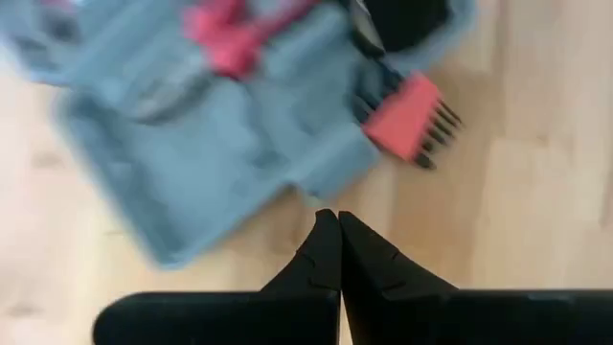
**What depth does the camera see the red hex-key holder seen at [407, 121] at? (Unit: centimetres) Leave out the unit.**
14.7

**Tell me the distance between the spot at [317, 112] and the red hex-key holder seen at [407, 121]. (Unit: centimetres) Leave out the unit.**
4.4

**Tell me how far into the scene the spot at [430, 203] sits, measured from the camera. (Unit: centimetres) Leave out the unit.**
16.4

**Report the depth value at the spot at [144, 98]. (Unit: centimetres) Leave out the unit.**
17.1

